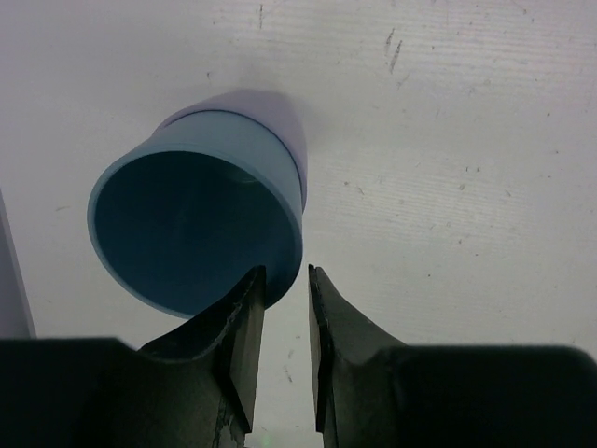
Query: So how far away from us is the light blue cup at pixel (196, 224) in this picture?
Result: about 7.3 inches
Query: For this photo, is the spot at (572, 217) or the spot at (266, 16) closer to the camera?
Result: the spot at (266, 16)
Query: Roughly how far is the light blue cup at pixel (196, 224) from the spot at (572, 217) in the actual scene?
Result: about 10.6 inches
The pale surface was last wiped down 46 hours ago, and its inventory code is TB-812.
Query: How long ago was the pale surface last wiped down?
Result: 46 hours ago
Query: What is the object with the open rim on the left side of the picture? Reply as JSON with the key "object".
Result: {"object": "cup"}
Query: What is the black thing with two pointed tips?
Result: It is a gripper with two fingers.
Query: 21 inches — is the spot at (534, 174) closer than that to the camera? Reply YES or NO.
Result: YES
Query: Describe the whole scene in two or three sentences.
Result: A light blue cup is nested with a pale purple cup on a whitish, scuffed surface. Two dark gripper fingers reach in from the bottom of the picture, with one tip overlapping the rim of the blue cup.
